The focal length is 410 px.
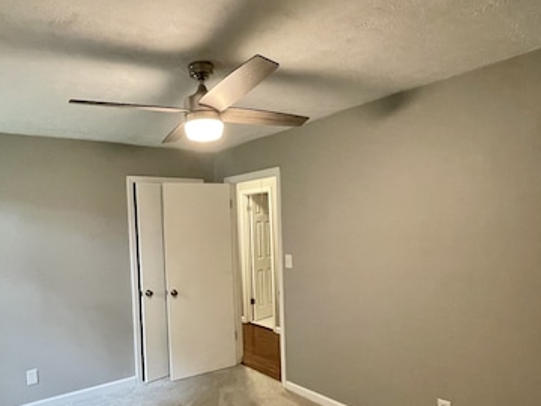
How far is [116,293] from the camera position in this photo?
11.6 feet

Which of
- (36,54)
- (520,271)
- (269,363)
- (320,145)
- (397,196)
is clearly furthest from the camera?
(269,363)

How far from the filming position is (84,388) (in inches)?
129

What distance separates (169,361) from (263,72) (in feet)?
10.0

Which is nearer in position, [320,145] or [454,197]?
[454,197]

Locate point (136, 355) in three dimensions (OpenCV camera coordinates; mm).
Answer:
(-1257, 1423, 3593)

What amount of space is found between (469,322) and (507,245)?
1.58 feet

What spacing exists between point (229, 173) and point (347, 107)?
1562 mm

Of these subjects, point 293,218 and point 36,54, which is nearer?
point 36,54

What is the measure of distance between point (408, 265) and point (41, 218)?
2.78 m

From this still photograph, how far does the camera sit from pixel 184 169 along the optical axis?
4.14 metres

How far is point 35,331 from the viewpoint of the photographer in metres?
3.06

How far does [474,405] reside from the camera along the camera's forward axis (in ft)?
7.79

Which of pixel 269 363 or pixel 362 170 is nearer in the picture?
pixel 362 170

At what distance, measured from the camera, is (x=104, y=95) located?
7.79 feet

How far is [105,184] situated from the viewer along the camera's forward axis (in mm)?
3553

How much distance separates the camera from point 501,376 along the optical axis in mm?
2283

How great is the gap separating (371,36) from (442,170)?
0.98 m

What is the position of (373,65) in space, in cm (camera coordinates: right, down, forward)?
(51, -69, 228)

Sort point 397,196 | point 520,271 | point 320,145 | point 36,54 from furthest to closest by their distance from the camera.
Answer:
1. point 320,145
2. point 397,196
3. point 520,271
4. point 36,54

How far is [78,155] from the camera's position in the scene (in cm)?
342

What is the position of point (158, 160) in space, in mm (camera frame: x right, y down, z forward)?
(-1092, -395, 3934)

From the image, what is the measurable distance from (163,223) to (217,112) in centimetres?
209
